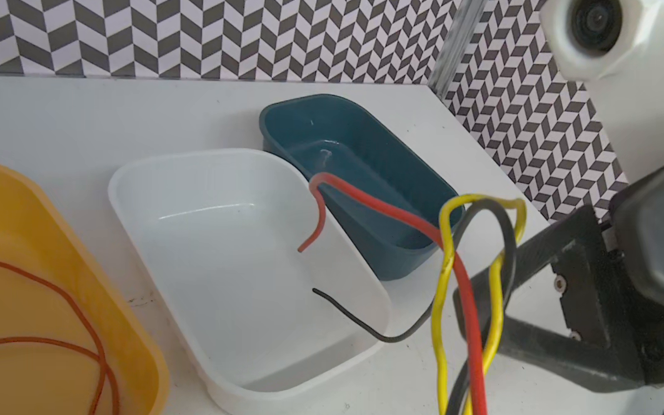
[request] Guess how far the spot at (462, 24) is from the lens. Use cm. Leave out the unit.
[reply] 87
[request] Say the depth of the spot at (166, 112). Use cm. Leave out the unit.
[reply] 64
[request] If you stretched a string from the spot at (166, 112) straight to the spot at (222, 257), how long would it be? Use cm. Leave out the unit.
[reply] 23
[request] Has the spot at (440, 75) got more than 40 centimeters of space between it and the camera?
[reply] Yes
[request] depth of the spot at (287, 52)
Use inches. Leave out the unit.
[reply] 30
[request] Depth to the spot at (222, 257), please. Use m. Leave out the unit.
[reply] 0.49
